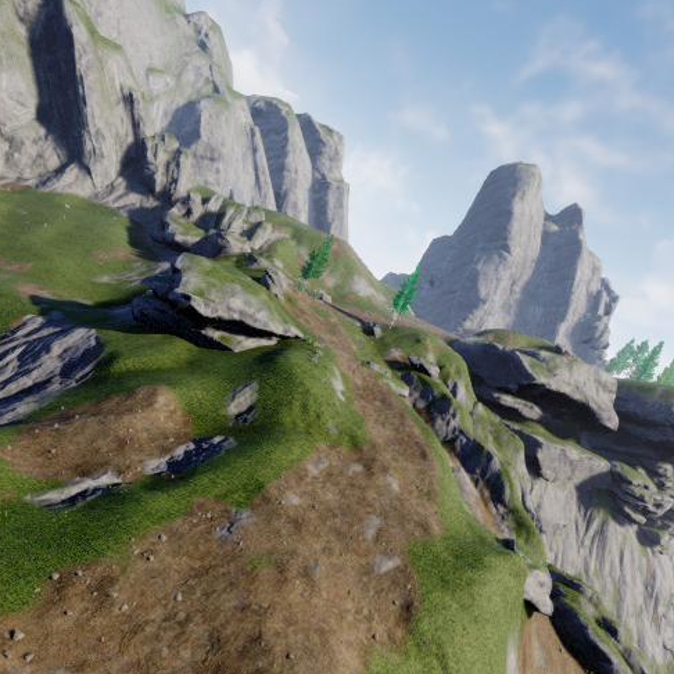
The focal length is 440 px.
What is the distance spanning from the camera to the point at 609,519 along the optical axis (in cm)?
6814

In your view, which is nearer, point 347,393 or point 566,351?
point 347,393

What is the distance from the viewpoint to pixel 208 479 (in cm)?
2404

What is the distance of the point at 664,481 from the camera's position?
70.6 meters

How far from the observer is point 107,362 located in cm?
3488

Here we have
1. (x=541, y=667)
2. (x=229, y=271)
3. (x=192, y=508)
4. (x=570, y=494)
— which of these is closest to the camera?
(x=192, y=508)

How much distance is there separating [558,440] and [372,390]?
4062 centimetres

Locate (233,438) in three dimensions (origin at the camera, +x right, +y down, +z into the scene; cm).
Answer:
(-682, 685, 2926)

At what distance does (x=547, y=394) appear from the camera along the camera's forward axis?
66.2 meters

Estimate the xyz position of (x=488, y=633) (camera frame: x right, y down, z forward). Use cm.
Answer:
(798, 1557, 2246)

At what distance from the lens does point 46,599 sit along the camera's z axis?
15442 mm

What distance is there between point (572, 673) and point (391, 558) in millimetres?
19731

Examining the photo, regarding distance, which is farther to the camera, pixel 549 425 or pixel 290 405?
pixel 549 425

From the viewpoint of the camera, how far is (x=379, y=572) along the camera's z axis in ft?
72.6

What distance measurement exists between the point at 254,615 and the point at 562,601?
28.4m

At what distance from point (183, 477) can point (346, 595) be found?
10577mm

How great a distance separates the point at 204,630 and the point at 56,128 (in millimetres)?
88179

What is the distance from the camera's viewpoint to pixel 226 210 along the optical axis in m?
74.9

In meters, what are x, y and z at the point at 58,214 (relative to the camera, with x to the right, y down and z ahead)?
(-41.46, -18.11, 67.81)

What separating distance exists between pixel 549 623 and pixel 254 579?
26.7 metres

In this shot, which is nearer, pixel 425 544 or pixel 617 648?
pixel 425 544

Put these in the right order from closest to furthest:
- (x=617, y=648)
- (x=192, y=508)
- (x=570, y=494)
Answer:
(x=192, y=508) < (x=617, y=648) < (x=570, y=494)

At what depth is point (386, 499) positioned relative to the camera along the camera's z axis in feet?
91.3
